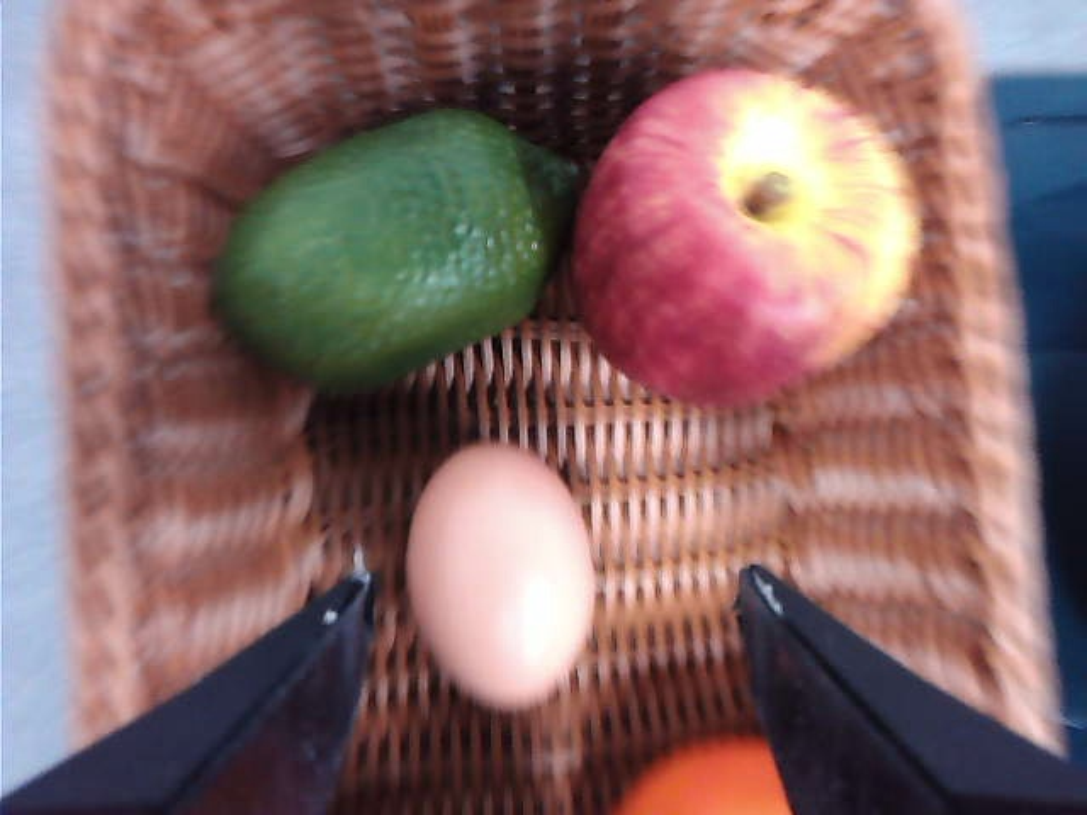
Suppose the camera were aimed squarely at the red apple. Which way, right or left, should it pan to center the egg at pixel <500, 559>? -> Left
Which direction, left or right in the image, do you nudge the green avocado to move it farther from the red apple? -> Left
